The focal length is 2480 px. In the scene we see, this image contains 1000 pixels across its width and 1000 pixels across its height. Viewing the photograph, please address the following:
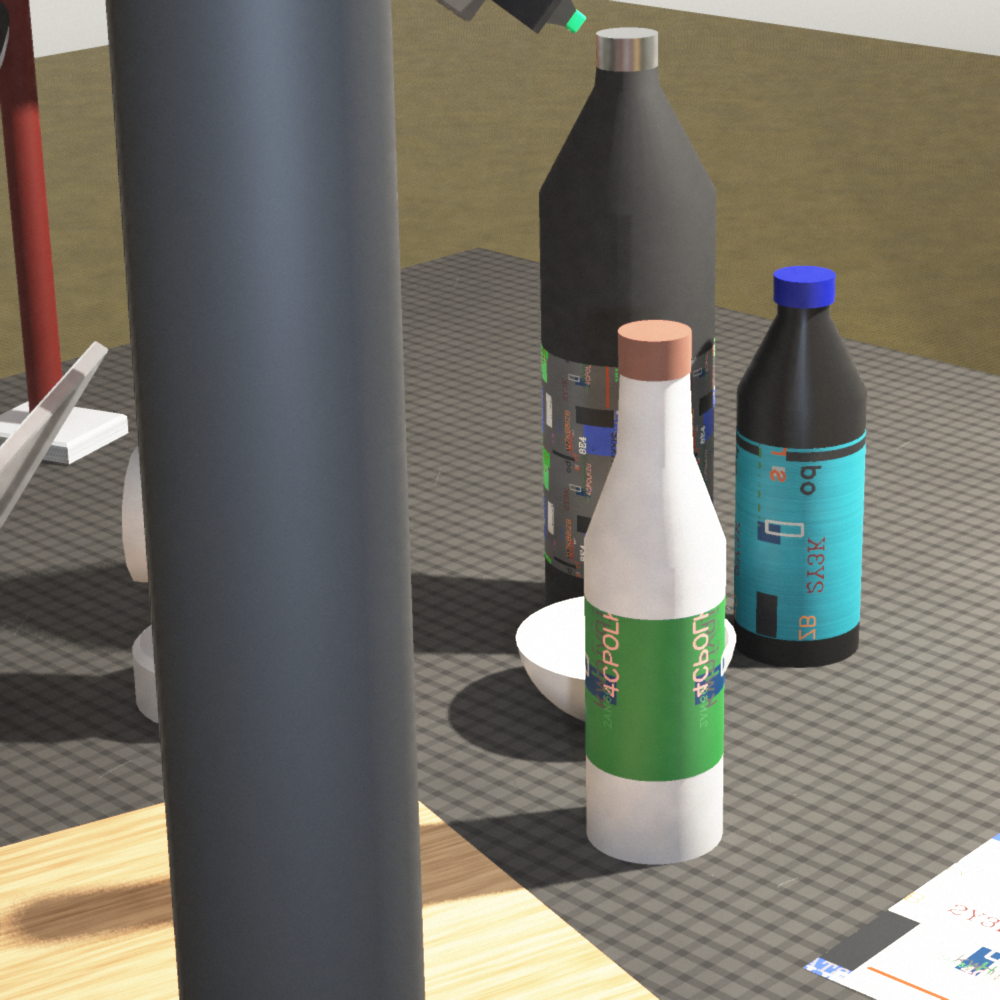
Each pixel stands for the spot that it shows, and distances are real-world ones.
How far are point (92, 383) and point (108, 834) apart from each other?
661 millimetres

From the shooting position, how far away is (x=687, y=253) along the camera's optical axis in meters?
1.206

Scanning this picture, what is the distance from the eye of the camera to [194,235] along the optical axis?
0.491 metres

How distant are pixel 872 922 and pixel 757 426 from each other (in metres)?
0.291

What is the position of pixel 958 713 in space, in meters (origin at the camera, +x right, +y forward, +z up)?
(0.222, 1.201, -0.103)

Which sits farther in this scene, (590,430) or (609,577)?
(590,430)

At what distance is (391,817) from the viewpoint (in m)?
0.547

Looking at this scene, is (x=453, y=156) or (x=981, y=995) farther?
(x=453, y=156)

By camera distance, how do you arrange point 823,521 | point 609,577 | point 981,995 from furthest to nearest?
1. point 823,521
2. point 609,577
3. point 981,995

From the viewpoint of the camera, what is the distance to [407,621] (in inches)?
21.43

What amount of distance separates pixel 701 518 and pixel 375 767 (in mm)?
503

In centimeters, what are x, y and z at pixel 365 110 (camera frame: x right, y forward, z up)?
(-2.7, 49.4, 7.8)

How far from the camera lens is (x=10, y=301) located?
407.6 centimetres

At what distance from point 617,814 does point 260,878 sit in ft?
1.774

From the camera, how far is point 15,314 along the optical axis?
400.4cm

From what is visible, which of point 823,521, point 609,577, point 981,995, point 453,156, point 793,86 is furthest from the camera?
point 793,86

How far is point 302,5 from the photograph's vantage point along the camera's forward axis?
1.564 ft

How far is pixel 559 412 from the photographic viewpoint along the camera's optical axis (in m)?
1.245

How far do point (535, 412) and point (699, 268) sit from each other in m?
0.430

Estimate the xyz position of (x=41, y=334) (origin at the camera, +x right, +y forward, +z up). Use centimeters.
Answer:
(-28.9, 156.2, 10.4)

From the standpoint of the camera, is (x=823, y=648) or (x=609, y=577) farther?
(x=823, y=648)

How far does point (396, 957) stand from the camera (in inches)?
22.02

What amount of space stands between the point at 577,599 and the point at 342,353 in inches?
29.44
